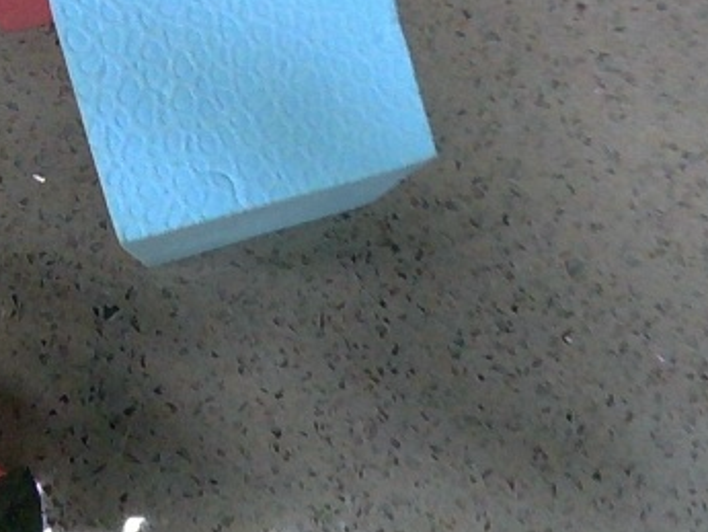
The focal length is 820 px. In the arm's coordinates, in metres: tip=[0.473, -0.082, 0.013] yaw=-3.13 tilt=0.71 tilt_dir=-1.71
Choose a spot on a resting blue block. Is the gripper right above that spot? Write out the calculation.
Resting blue block: at (224, 1)
Spot straight below the gripper: (284, 498)
Gap right in the picture ≈ -0.022 m
Gap up in the picture ≈ 0.081 m
Picture right, in the arm's axes = (cos(yaw), sin(yaw)) = (cos(-3.13), sin(-3.13)) = (-1.000, -0.012)
Picture up, in the arm's axes = (-sin(yaw), cos(yaw)) = (0.012, -1.000)
Move = gap right * picture right + gap up * picture up = -0.022 * (-1.000, -0.012) + 0.081 * (0.012, -1.000) = (0.023, -0.081) m
Goal = tip + move = (0.473, -0.082) + (0.023, -0.081) = (0.496, -0.163) m
Distance to move = sqrt(0.023^2 + (-0.081)^2) = 0.084 m
Lined up (within 0.02 m)? 0.084 >= 0.02, so no
